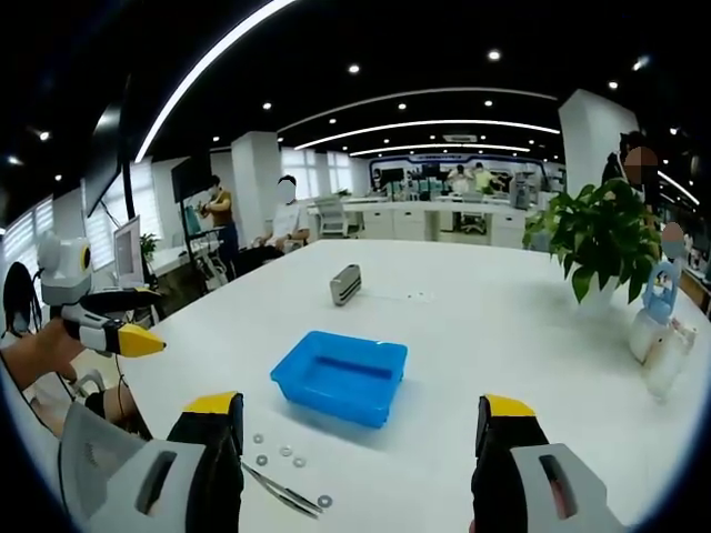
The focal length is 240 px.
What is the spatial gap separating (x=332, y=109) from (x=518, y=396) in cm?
422.1

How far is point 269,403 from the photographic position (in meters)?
0.308

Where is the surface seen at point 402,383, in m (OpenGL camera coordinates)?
(0.067, -0.155, -0.330)

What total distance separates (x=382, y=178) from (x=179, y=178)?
4.013m

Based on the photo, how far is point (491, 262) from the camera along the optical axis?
0.740m

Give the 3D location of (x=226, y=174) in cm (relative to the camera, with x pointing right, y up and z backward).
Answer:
(-260.4, 210.1, -373.4)

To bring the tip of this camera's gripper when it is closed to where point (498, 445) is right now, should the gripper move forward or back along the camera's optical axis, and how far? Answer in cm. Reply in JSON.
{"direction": "back", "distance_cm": 4.6}

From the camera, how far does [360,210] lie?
8.837ft

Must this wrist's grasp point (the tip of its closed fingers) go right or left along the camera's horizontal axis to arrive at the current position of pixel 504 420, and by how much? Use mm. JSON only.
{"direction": "right", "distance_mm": 80}

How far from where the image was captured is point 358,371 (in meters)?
0.359

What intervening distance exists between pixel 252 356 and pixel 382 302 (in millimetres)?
327

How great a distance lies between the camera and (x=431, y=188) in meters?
4.476

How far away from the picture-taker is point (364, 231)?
2.791 m

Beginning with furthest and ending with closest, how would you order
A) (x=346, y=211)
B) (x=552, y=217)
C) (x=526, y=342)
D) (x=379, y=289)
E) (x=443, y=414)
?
(x=346, y=211)
(x=379, y=289)
(x=552, y=217)
(x=526, y=342)
(x=443, y=414)

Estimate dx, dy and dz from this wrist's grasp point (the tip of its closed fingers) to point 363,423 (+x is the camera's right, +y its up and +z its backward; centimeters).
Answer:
(0.3, -12.4, -14.3)

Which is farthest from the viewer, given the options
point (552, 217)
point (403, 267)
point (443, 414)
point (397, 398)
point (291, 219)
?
point (291, 219)

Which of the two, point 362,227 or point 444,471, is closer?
point 444,471

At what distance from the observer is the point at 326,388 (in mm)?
330

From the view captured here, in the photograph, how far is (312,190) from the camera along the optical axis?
5147 millimetres

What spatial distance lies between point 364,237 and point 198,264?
74.83 inches

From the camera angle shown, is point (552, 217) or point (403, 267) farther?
point (403, 267)

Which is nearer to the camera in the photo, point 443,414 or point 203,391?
point 443,414

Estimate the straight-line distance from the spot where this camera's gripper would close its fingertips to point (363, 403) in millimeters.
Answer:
144

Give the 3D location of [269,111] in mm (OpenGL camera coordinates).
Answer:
(-1437, 2739, -2843)

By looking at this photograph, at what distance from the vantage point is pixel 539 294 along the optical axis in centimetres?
50.0

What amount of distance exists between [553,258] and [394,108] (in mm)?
3977

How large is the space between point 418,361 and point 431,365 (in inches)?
0.99
